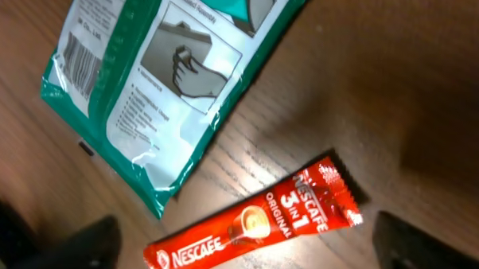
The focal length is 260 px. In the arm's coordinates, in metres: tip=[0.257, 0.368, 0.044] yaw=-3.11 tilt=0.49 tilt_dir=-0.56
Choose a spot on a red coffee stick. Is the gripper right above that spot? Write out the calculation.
Red coffee stick: at (305, 206)
Spot straight below the gripper: (276, 197)
Offset right in the image ≈ 0.015 m
Offset up in the image ≈ -0.002 m
Image right, in the arm's axes = (cos(yaw), sin(yaw)) = (cos(-3.11), sin(-3.11)) = (-1.000, -0.032)
Image up, in the arm's axes = (-sin(yaw), cos(yaw)) = (0.032, -1.000)
Move = offset right × image right + offset up × image up = 0.015 × (-1.000, -0.032) + (-0.002) × (0.032, -1.000) = (-0.015, 0.002) m
Target = tip + move = (0.257, 0.368) + (-0.015, 0.002) = (0.242, 0.370) m
Distance to move = √((-0.015)² + 0.002²) = 0.015 m
Lined up (within 0.02 m)? 0.015 < 0.02, so yes
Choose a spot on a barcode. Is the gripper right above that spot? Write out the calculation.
Barcode: at (83, 63)
Spot straight below the gripper: (276, 197)
Offset right in the image ≈ -0.129 m
Offset up in the image ≈ 0.072 m
Image right, in the arm's axes = (cos(yaw), sin(yaw)) = (cos(-3.11), sin(-3.11)) = (-1.000, -0.032)
Image up, in the arm's axes = (-sin(yaw), cos(yaw)) = (0.032, -1.000)
Move = offset right × image right + offset up × image up = -0.129 × (-1.000, -0.032) + 0.072 × (0.032, -1.000) = (0.131, -0.068) m
Target = tip + move = (0.257, 0.368) + (0.131, -0.068) = (0.388, 0.300) m
Distance to move = √(0.131² + (-0.068)²) = 0.148 m
Lined up (within 0.02 m)? 0.148 ≥ 0.02, so no
